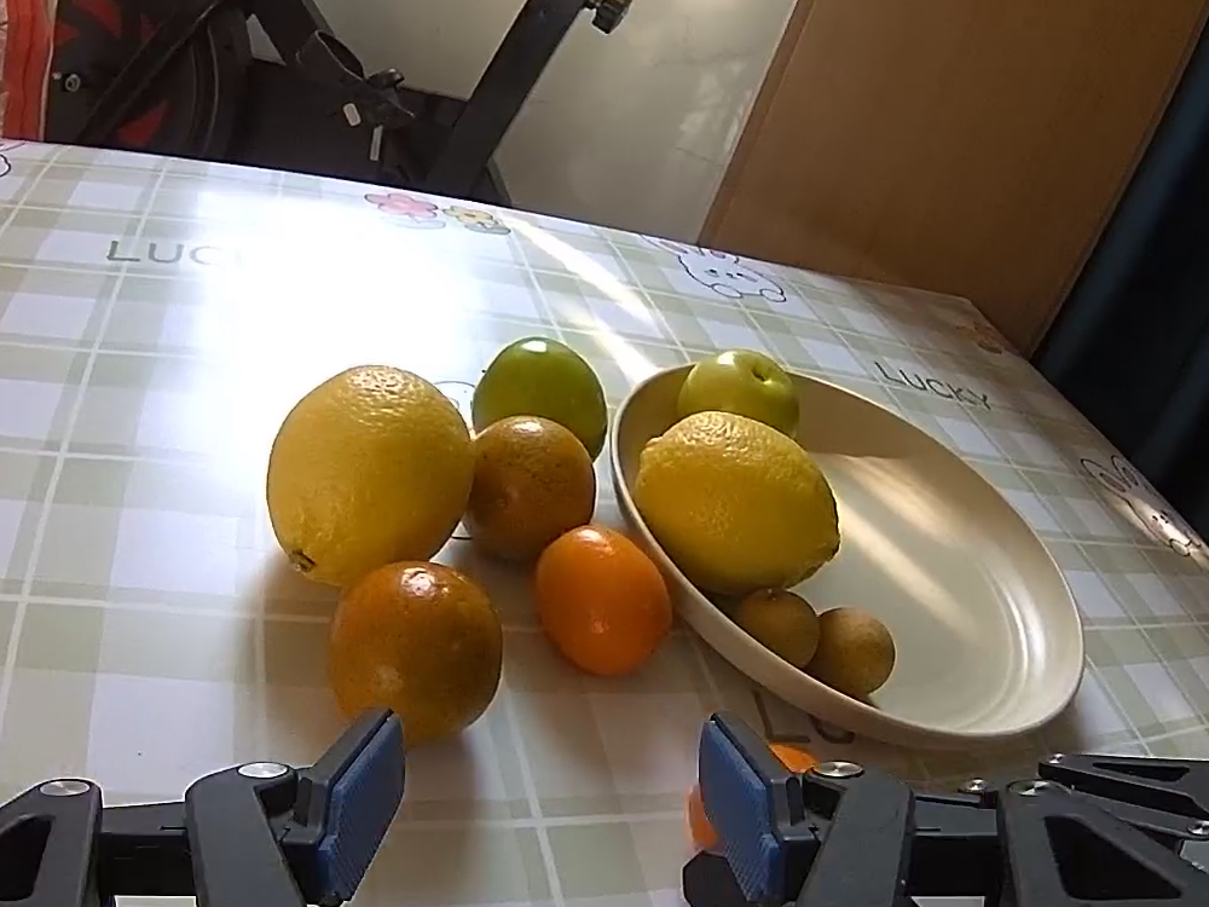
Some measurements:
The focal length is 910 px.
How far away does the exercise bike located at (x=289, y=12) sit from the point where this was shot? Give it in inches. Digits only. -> 38.0
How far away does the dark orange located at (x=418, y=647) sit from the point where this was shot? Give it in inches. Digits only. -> 7.5
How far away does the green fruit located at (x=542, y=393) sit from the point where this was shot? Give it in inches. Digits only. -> 11.2
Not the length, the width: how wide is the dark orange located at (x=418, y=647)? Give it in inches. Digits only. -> 1.5
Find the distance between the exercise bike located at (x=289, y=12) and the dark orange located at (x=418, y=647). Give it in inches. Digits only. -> 41.4
